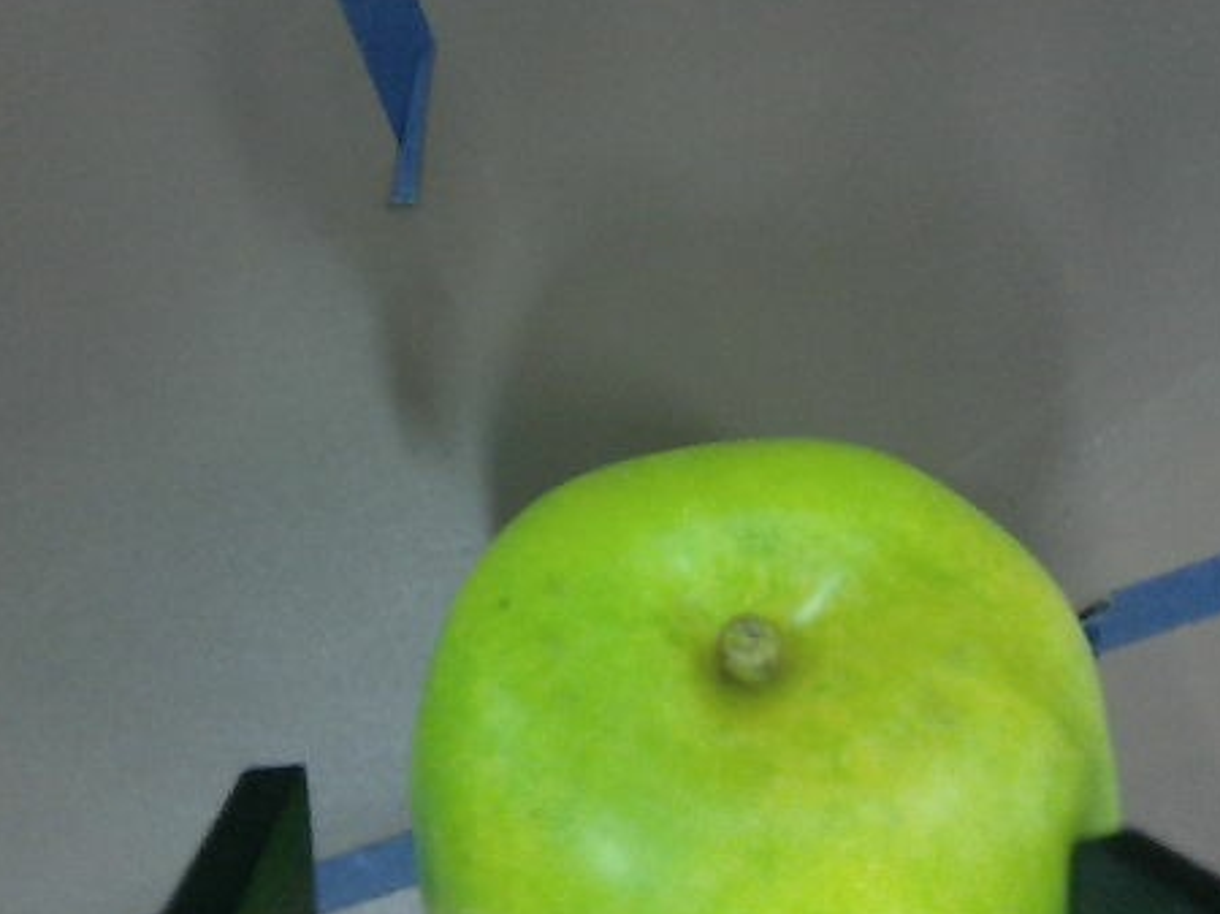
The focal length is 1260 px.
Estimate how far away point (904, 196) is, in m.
0.175
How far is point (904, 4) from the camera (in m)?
0.168
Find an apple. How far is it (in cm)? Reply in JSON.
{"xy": [763, 714], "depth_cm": 13.3}
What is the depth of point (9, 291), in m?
0.179
